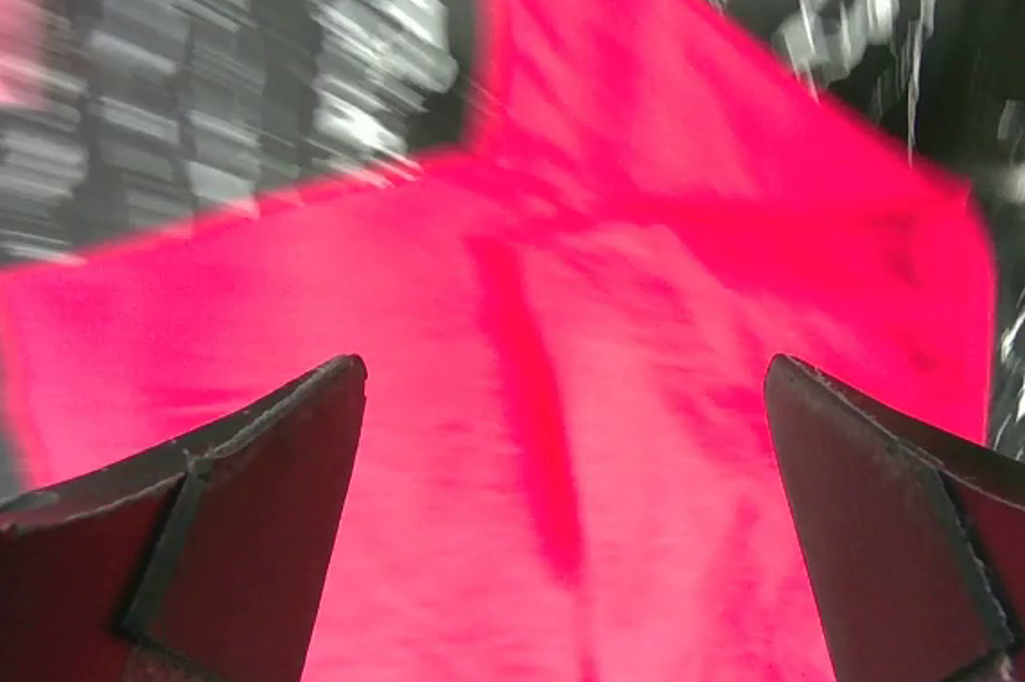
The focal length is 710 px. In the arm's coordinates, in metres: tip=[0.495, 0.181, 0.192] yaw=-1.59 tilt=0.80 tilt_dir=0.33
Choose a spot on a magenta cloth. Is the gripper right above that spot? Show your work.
Magenta cloth: pixel (566, 306)
Going straight down, the gripper lands at: (703, 274)
Offset right in the picture ~ -0.068 m
Offset up in the picture ~ -0.017 m
Picture right, in the arm's axes = (cos(yaw), sin(yaw)) = (cos(-1.59), sin(-1.59)) = (-0.019, -1.000)
Picture up, in the arm's axes = (-sin(yaw), cos(yaw)) = (1.000, -0.019)
Move = offset right * picture right + offset up * picture up = -0.068 * (-0.019, -1.000) + (-0.017) * (1.000, -0.019) = (-0.016, 0.068) m
New position = tip + move = (0.495, 0.181) + (-0.016, 0.068) = (0.479, 0.249) m
Length of the move = sqrt((-0.016)**2 + 0.068**2) = 0.070 m
Lined up (within 0.02 m)? 0.070 >= 0.02, so no
